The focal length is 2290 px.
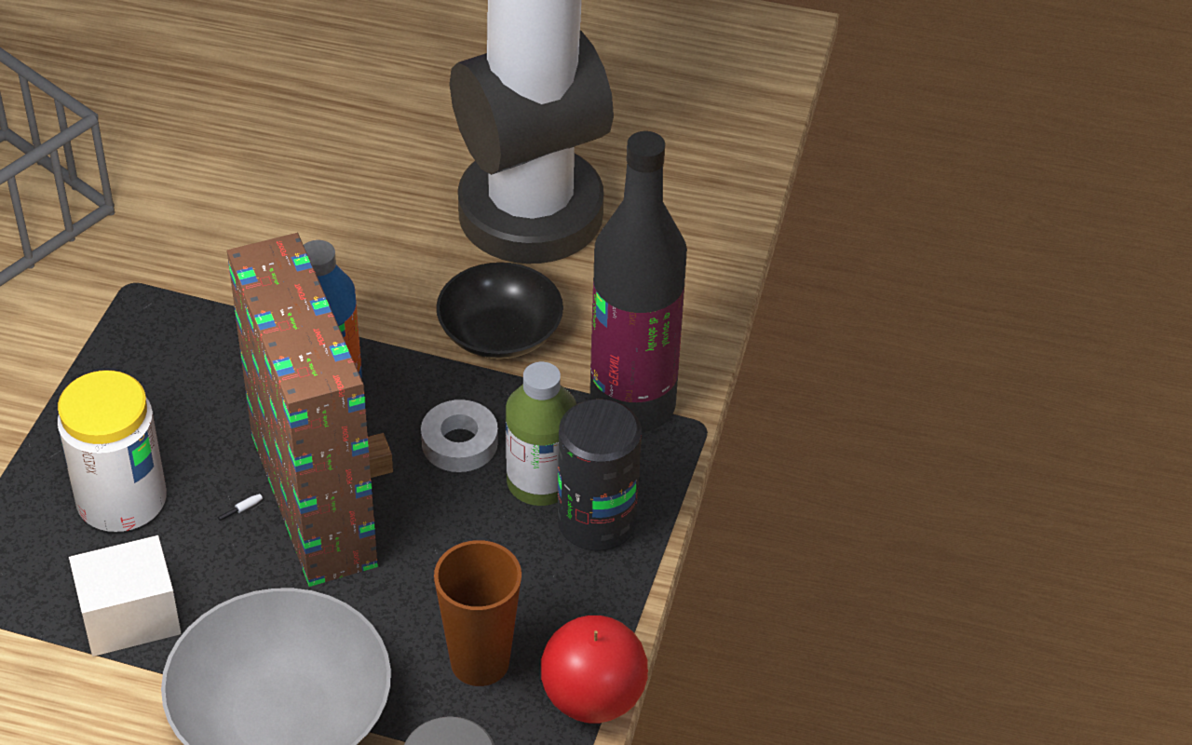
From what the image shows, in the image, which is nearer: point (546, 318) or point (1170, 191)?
point (546, 318)

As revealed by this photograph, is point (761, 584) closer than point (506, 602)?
No

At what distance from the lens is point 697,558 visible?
2.728 meters

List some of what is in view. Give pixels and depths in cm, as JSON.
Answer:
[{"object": "jar", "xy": [111, 451], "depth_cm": 182.0}, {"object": "bottle", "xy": [639, 293], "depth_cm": 185.9}]

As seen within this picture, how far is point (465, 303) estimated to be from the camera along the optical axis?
81.58 inches

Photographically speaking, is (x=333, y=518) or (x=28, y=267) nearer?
(x=333, y=518)

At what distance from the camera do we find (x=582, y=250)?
213.8 cm

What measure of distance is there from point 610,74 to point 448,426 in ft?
1.639

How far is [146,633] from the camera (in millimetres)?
1816

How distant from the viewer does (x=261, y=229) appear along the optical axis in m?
2.147

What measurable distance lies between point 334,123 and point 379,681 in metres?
0.691

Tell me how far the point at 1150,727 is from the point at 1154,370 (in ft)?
1.822

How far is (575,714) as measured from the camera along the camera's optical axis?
1750 mm

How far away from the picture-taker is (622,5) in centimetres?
238.4

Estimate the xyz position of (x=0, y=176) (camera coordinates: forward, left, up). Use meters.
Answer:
(2.011, 0.522, 0.172)

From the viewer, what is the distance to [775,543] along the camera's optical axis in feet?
9.009

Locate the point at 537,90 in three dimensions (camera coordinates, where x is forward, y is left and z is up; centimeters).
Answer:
(200.0, 5.1, 24.6)

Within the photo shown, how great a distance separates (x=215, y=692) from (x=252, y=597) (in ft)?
0.258
